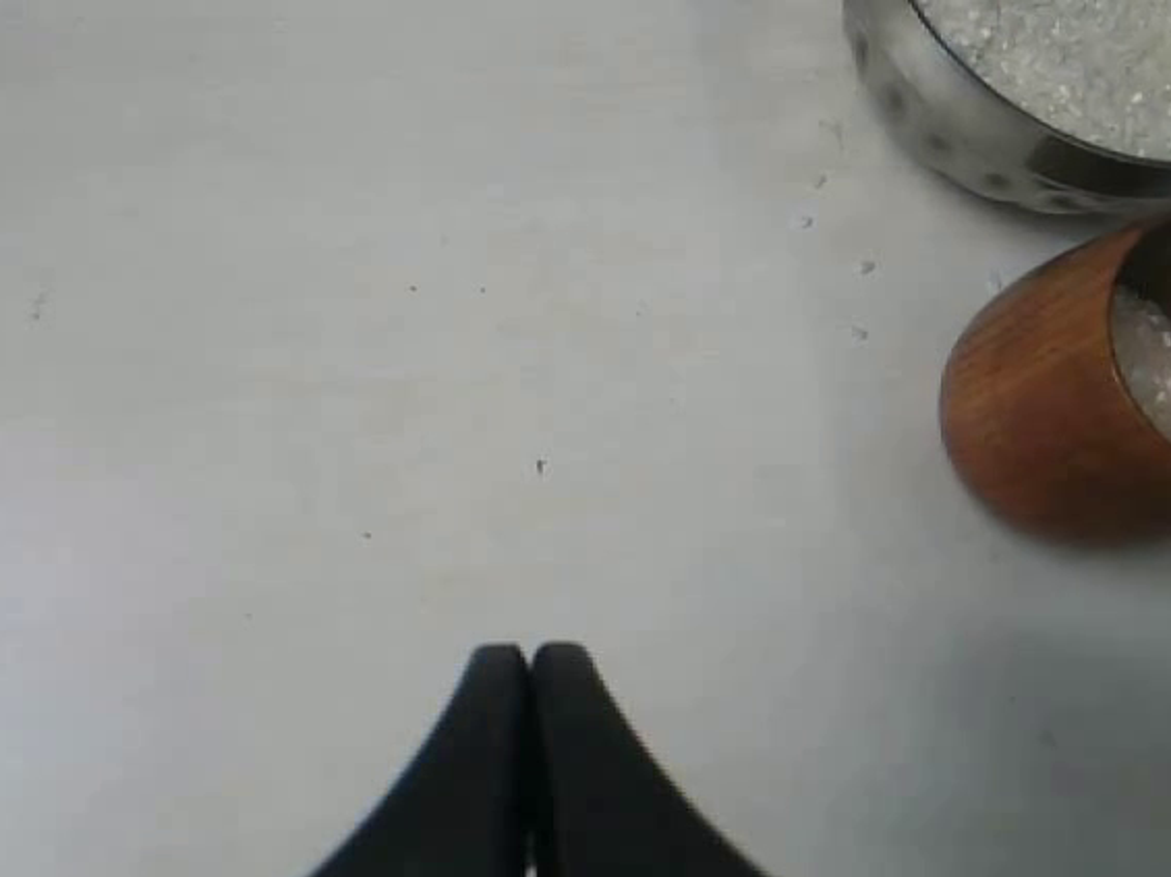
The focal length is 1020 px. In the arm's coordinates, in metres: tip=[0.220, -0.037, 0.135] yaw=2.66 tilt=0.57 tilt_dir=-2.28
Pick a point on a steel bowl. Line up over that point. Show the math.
Steel bowl: at (968, 133)
Where the gripper would land: (440, 687)
Error right in the picture ≈ 0.124 m
Error up in the picture ≈ 0.136 m
Picture right, in the arm's axes = (cos(yaw), sin(yaw)) = (cos(2.66), sin(2.66)) = (-0.886, 0.463)
Picture up, in the arm's axes = (-sin(yaw), cos(yaw)) = (-0.463, -0.886)
Move = error right × picture right + error up × picture up = 0.124 × (-0.886, 0.463) + 0.136 × (-0.463, -0.886) = (-0.173, -0.063) m
Target = tip + move = (0.220, -0.037) + (-0.173, -0.063) = (0.047, -0.100) m
Distance to move = √((-0.173)² + (-0.063)²) = 0.184 m
Lined up before the move (within 0.02 m)? 0.184 ≥ 0.02, so no
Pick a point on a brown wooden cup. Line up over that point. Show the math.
Brown wooden cup: at (1051, 440)
Where the gripper would land: (440, 687)
Error right in the picture ≈ 0.132 m
Error up in the picture ≈ 0.056 m
Picture right, in the arm's axes = (cos(yaw), sin(yaw)) = (cos(2.66), sin(2.66)) = (-0.886, 0.463)
Picture up, in the arm's axes = (-sin(yaw), cos(yaw)) = (-0.463, -0.886)
Move = error right × picture right + error up × picture up = 0.132 × (-0.886, 0.463) + 0.056 × (-0.463, -0.886) = (-0.143, 0.012) m
Target = tip + move = (0.220, -0.037) + (-0.143, 0.012) = (0.077, -0.025) m
Distance to move = √((-0.143)² + 0.012²) = 0.144 m
Lined up before the move (within 0.02 m)? 0.144 ≥ 0.02, so no
